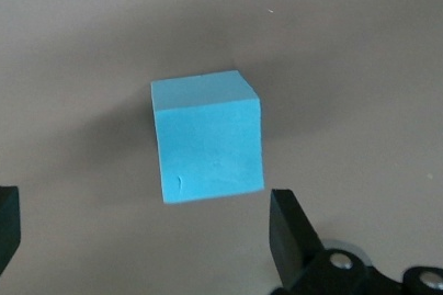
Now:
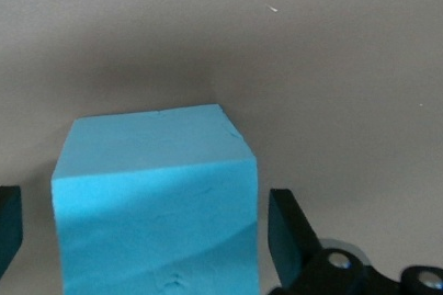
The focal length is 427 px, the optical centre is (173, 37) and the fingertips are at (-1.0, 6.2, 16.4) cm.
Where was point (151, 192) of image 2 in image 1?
[206, 118]
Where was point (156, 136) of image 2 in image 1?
[203, 89]
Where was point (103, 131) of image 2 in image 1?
[171, 88]
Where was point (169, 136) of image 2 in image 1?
[211, 89]
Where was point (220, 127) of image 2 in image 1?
[240, 83]
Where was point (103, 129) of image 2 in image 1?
[171, 87]
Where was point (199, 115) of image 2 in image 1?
[226, 77]
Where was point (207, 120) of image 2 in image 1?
[232, 79]
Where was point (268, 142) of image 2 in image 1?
[267, 92]
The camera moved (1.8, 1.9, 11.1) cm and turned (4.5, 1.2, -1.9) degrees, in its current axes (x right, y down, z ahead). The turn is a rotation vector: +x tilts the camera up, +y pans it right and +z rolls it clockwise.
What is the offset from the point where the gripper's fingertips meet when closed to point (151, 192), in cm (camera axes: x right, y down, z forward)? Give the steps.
Match in image 1: (206, 118)
Lens distortion: small
With the camera's turn undone = (206, 118) rotated by (-4.5, -1.2, 1.9) degrees = (194, 154)
Parallax in x = 194 - 151 = 43 px
Pixels from centre = 194 - 173 = 21 px
Depth = (focal length * move right - pixels from centre * move ahead) / parallax = (427 * 1.8 - 21 * 11.1) / 43 = (768.6 - 233.1) / 43 = 535.5 / 43 = 12.5 cm
Right of the camera = (x - centre x) * depth / focal length = (151 - 173) * 12.5 / 427 = -0.6 cm
Down from the camera = (y - centre y) * depth / focal length = (192 - 37) * 12.5 / 427 = 4.5 cm
From the fingertips = (right, down, depth) - fingertips = (-0.6, 4.5, 12.5) - (-1.0, 6.2, 16.4) = (0.4, -1.7, -3.9) cm
Between the fingers? no
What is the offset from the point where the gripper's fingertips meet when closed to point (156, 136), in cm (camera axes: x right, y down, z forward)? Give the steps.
Match in image 1: (203, 89)
Lens distortion: small
With the camera's turn undone = (203, 89) rotated by (-4.5, -1.2, 1.9) degrees = (192, 124)
Parallax in x = 192 - 156 = 36 px
Pixels from centre = 192 - 173 = 19 px
Depth = (focal length * move right - pixels from centre * move ahead) / parallax = (427 * 1.8 - 19 * 11.1) / 36 = (768.6 - 210.9) / 36 = 557.7 / 36 = 15.5 cm
Right of the camera = (x - centre x) * depth / focal length = (156 - 173) * 15.5 / 427 = -0.6 cm
Down from the camera = (y - centre y) * depth / focal length = (136 - 37) * 15.5 / 427 = 3.6 cm
From the fingertips = (right, down, depth) - fingertips = (-0.6, 3.6, 15.5) - (-1.0, 6.2, 16.4) = (0.4, -2.6, -0.9) cm
Between the fingers? no
